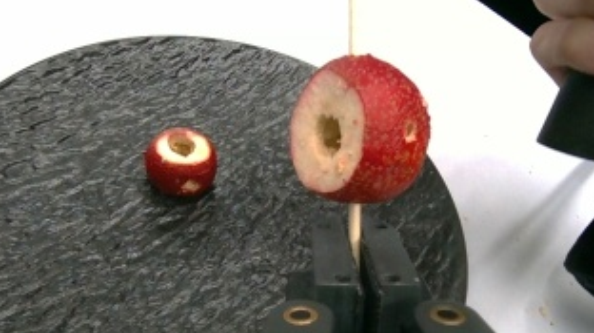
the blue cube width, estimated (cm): not visible
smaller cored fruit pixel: <181, 160>
